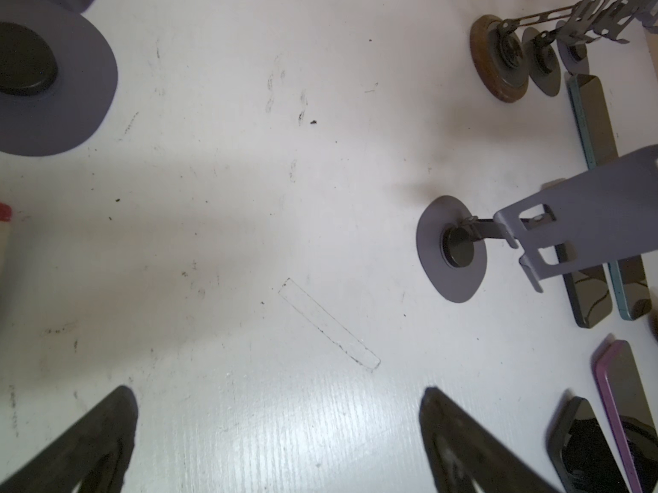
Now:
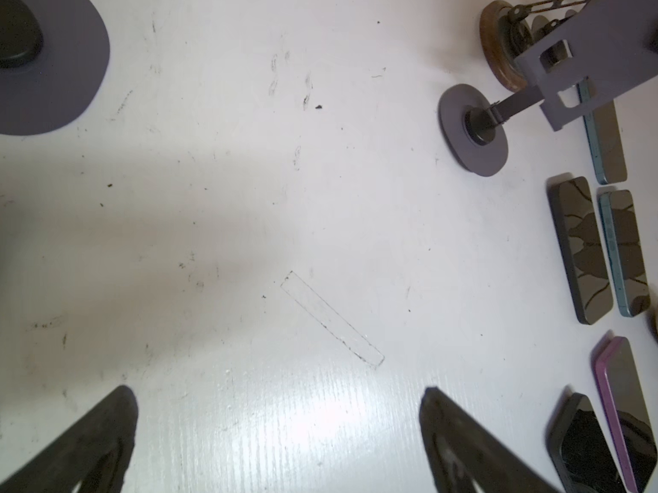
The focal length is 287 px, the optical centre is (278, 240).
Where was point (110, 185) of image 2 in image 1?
[118, 200]
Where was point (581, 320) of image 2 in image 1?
[579, 324]
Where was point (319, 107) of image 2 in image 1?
[314, 122]
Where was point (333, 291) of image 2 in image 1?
[329, 297]
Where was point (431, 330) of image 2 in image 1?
[427, 334]
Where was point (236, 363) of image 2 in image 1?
[236, 366]
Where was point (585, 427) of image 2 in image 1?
[586, 432]
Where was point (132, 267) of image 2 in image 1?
[138, 276]
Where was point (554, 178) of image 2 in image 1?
[549, 183]
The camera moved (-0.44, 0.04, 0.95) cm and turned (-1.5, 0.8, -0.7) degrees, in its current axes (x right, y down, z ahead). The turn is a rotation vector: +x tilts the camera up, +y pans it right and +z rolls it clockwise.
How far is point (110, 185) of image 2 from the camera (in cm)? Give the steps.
Same point in image 1: (118, 200)
Lens distortion: small
With the camera's turn undone = (118, 200) rotated by (1.5, -0.8, 0.7) degrees = (113, 190)
Disparity in y = 190 − 185 = 5 px, too small to triangulate
Depth by eye ≈ 14.3 cm
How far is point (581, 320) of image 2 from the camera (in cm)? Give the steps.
Same point in image 1: (579, 324)
Lens distortion: small
With the camera's turn undone = (579, 324) rotated by (1.5, -0.8, 0.7) degrees = (568, 318)
Disparity in x = 568 − 581 = -13 px
Pixels from centre = 568 − 278 = 290 px
Depth = (focal length × move right − pixels from centre × move ahead) ÷ disparity = (287 × (-0.44) − 290 × 0.95) ÷ (-13) = (-126.28 − 275.5) ÷ (-13) = -401.78 ÷ (-13) = 30.9 cm
